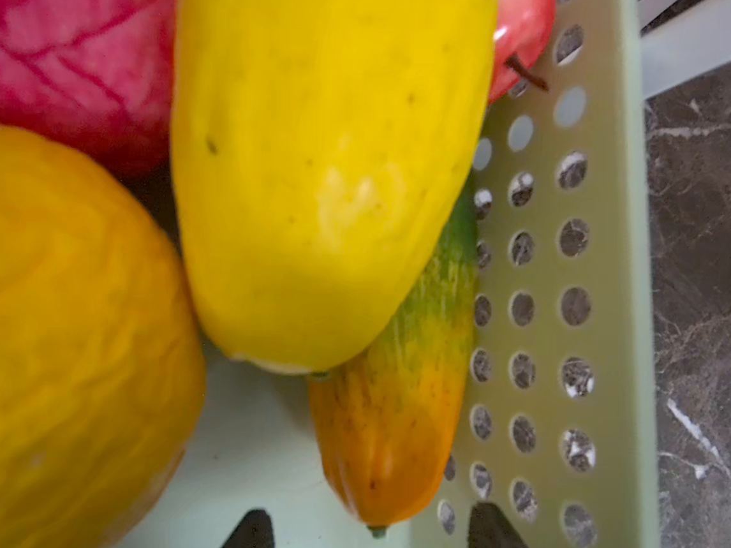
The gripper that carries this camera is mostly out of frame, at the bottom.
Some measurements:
To center the orange-green toy fruit at (391, 423) on the gripper's axis, what sideways and vertical motion is required? [m]
=> right: 0.006m and up: 0.013m
How far away does the orange-green toy fruit at (391, 423) sit from the point where this was shot? [m]
=> 0.103m
